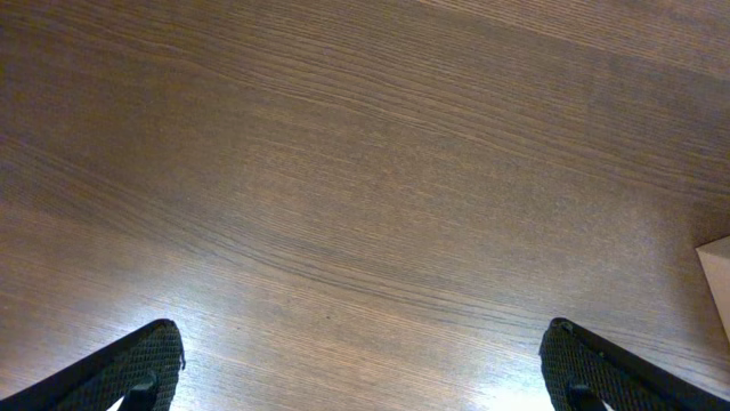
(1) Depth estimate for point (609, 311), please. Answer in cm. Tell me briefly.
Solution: The picture puts point (609, 311) at a depth of 34.6 cm.
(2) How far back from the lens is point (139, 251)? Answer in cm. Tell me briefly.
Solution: The camera sees point (139, 251) at a depth of 36.8 cm.
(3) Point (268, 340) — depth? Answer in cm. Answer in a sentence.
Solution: From the viewpoint of this photo, point (268, 340) is 37.2 cm away.
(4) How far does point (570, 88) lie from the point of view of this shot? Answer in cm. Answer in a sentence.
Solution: In this image, the depth of point (570, 88) is roughly 32.1 cm.
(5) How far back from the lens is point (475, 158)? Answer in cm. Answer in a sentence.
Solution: From the viewpoint of this photo, point (475, 158) is 33.5 cm away.
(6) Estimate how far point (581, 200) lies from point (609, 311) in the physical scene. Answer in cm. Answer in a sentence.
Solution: The real-world distance between point (609, 311) and point (581, 200) is approximately 11.0 cm.
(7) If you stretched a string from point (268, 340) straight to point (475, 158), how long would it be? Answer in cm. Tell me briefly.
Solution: The straight-line distance between point (268, 340) and point (475, 158) is 26.8 cm.
